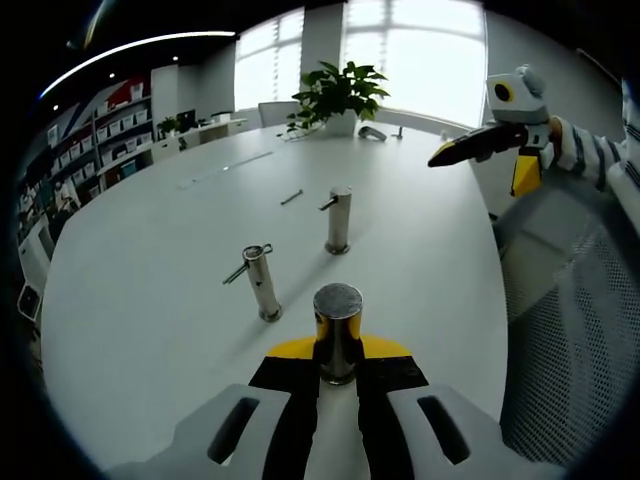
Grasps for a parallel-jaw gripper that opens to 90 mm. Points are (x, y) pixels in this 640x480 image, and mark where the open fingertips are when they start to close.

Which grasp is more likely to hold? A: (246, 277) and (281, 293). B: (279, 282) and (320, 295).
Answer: A

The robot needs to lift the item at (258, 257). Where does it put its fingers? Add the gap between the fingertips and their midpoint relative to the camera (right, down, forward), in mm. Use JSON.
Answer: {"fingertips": [[241, 279], [279, 301]], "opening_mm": 35, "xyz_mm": [-50, 29, 133]}

